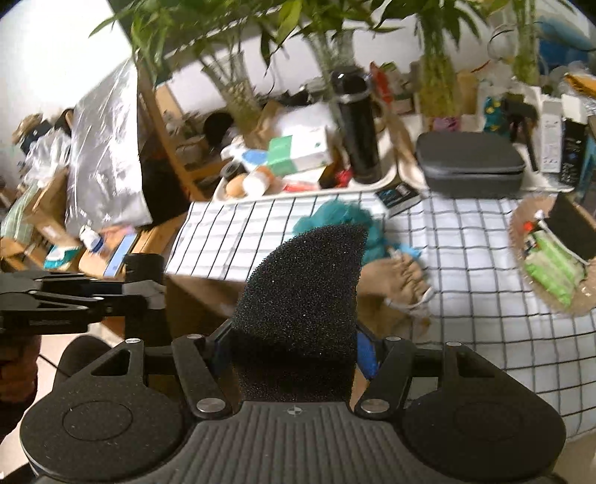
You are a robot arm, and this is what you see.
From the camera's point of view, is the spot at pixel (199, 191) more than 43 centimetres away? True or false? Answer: True
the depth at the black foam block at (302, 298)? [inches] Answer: ~4.2 inches
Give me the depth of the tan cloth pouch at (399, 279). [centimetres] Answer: ~36.3 centimetres
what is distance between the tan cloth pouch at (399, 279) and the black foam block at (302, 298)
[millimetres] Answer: ~292 millimetres
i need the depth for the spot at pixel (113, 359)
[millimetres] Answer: ~71 millimetres
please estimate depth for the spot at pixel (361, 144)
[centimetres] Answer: ~47.7 centimetres
